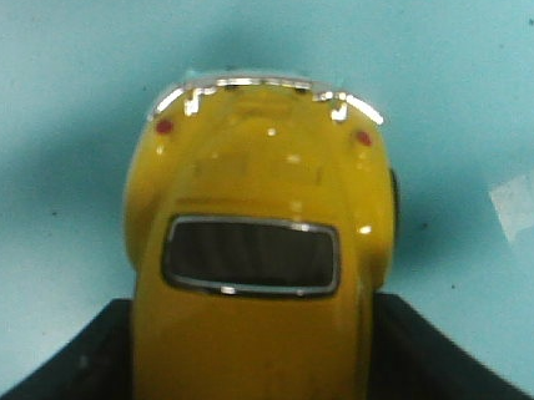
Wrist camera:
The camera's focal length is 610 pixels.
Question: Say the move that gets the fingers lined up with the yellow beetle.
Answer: Adjust 0.1 centimetres to the right and 4.0 centimetres up.

